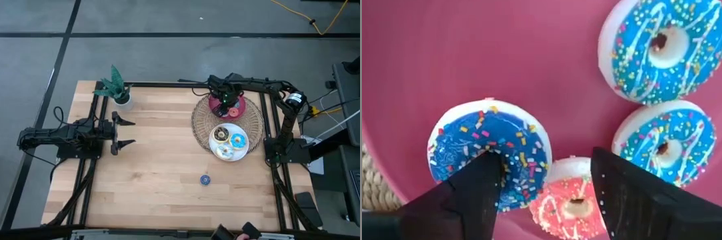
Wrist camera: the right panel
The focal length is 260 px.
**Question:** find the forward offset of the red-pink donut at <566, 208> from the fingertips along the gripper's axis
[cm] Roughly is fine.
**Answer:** 1cm

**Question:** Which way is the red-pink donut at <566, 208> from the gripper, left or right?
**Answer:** right

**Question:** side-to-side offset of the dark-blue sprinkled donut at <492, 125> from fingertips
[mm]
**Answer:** left by 20mm

